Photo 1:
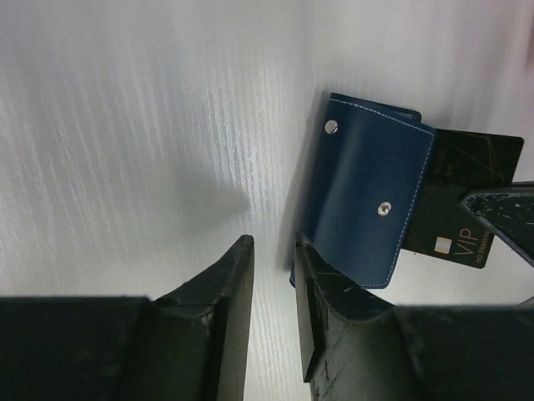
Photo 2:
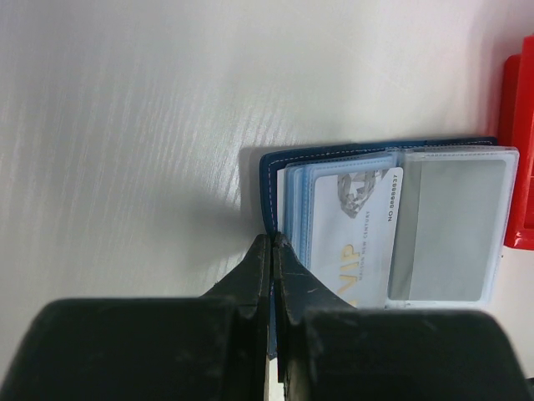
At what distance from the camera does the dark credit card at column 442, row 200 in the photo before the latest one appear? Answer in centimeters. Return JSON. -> {"result_cm": 19.9}
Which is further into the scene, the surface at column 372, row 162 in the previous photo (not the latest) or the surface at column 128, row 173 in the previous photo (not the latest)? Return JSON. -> {"result": "surface at column 372, row 162 in the previous photo (not the latest)"}
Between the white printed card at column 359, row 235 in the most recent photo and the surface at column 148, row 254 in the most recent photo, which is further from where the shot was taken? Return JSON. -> {"result": "white printed card at column 359, row 235 in the most recent photo"}
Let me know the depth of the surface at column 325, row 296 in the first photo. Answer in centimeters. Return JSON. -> {"result_cm": 7.8}
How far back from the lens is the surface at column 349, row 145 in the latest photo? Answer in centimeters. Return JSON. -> {"result_cm": 16.1}
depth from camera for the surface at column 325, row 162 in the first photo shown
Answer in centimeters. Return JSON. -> {"result_cm": 16.7}
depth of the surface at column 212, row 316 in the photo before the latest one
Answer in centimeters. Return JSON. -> {"result_cm": 6.2}
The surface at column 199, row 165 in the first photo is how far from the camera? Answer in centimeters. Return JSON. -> {"result_cm": 14.5}
